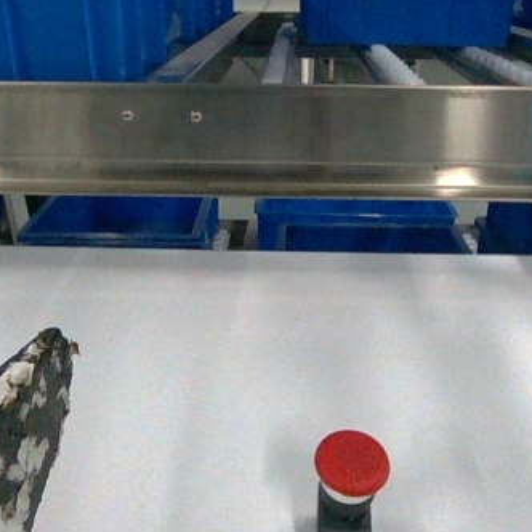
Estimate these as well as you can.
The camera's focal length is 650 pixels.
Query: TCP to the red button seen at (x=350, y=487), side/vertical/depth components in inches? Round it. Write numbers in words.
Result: One inch to the right, eight inches down and five inches forward.
